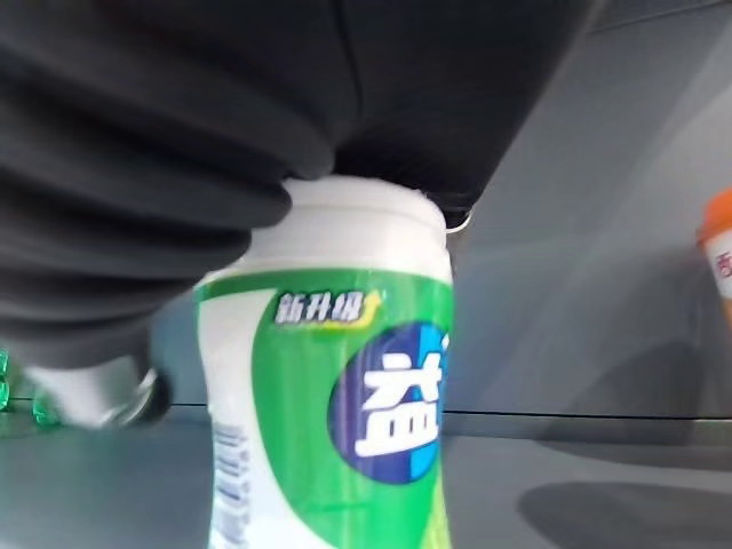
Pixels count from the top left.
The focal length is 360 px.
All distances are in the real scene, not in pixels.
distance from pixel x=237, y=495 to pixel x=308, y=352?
around 3.2cm
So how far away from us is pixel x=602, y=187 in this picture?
around 27.0cm
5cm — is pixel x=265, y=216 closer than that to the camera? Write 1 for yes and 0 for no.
0
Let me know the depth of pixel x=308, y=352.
around 6.8cm
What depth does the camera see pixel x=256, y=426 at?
around 6.9cm
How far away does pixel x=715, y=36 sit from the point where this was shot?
around 24.7cm
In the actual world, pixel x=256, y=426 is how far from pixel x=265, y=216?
around 4.0cm
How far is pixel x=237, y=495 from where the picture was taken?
around 7.0cm
